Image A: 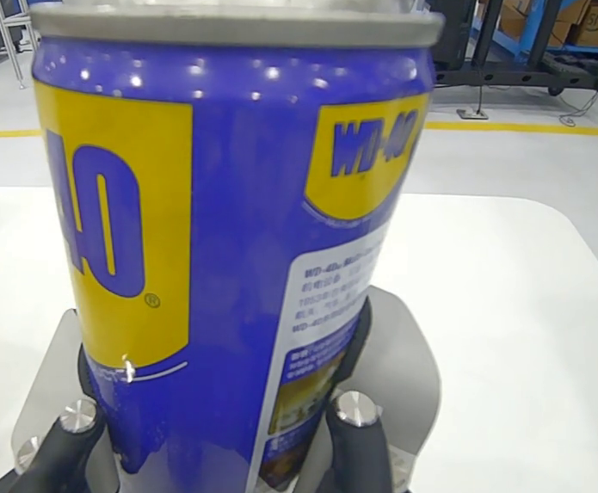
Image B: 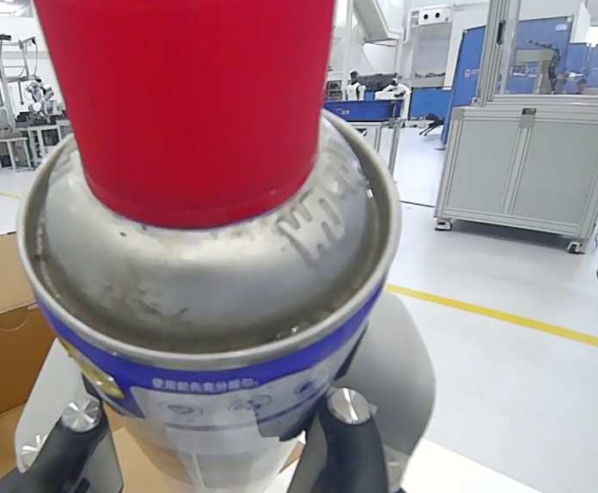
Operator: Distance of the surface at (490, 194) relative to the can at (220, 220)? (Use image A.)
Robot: 172.2 cm
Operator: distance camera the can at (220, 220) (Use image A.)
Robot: 5.6 cm
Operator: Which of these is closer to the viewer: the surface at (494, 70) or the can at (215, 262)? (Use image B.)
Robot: the can at (215, 262)
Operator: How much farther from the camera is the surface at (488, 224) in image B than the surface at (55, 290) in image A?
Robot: 350.2 cm
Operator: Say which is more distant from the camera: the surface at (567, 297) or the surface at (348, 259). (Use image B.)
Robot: the surface at (567, 297)
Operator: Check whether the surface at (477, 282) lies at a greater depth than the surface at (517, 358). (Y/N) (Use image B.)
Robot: Y
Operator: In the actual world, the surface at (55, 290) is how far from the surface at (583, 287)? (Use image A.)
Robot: 32.8 cm
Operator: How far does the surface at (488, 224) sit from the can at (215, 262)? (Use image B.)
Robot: 397.7 cm
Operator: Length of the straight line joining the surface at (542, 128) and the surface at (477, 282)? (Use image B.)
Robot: 120.5 cm
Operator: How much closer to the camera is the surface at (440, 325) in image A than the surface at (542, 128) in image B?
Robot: 288.2 cm
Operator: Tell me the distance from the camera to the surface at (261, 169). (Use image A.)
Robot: 5.4 cm
